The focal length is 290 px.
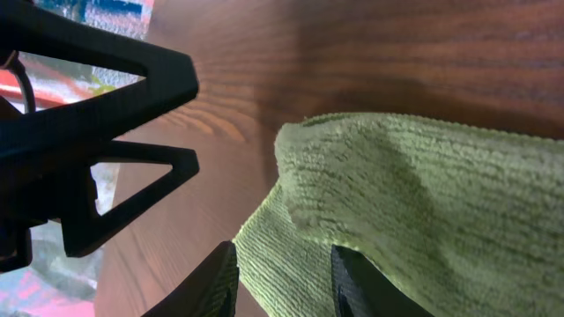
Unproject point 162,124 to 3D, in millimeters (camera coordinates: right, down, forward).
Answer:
(-174, -49, 424)

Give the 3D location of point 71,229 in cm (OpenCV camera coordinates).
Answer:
(-10.6, 3.7, 14.5)

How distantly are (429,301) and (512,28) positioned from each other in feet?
0.328

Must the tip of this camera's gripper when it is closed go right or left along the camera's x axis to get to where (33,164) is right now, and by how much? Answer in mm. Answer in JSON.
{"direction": "left", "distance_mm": 61}

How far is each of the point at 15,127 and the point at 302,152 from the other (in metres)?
0.093

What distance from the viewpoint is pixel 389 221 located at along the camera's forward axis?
0.105 m

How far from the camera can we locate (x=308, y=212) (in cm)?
11.7

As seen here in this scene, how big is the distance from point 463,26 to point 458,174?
6.4 cm

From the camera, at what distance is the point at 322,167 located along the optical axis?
0.386ft

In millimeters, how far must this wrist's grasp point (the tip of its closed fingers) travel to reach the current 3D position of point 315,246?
46

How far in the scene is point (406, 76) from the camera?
0.424ft

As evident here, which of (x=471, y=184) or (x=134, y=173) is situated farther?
(x=134, y=173)

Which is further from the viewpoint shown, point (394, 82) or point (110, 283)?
point (110, 283)

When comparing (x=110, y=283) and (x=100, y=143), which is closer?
(x=100, y=143)

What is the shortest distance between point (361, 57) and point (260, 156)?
0.098 m

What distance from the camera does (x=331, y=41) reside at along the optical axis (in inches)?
6.71

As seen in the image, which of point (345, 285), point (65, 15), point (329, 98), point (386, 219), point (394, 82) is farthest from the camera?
point (65, 15)

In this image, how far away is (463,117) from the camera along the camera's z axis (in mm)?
109

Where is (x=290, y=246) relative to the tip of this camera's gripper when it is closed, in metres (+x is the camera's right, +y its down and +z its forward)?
(0.006, 0.010, 0.049)

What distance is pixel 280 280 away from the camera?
0.136 m

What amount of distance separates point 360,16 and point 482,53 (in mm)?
70

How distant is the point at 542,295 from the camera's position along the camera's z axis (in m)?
0.079

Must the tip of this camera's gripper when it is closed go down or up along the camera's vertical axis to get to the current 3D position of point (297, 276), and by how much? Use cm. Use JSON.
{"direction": "down", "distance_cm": 2.1}

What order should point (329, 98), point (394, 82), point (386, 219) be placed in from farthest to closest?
1. point (329, 98)
2. point (394, 82)
3. point (386, 219)

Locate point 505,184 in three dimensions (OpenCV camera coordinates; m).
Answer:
(0.067, 0.008, 0.084)

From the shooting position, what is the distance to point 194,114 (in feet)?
1.078

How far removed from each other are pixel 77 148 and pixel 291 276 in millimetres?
103
